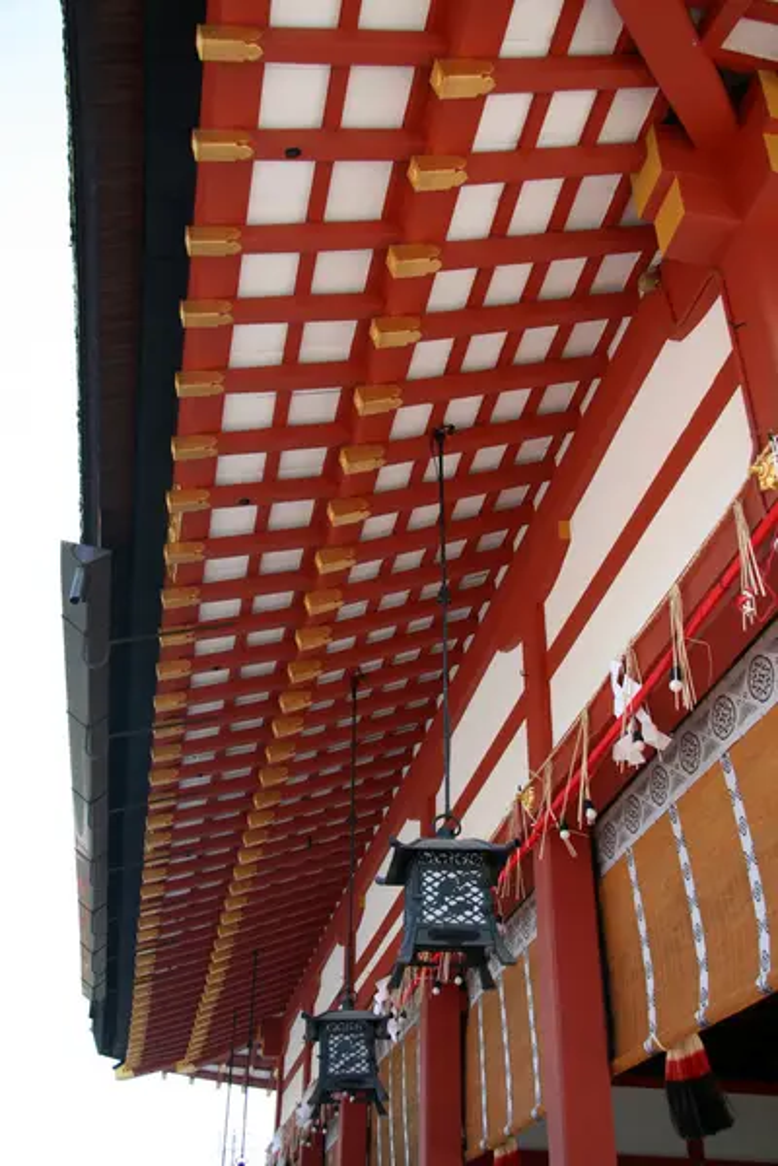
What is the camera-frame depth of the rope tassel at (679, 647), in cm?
333.6
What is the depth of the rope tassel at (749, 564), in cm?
297.9
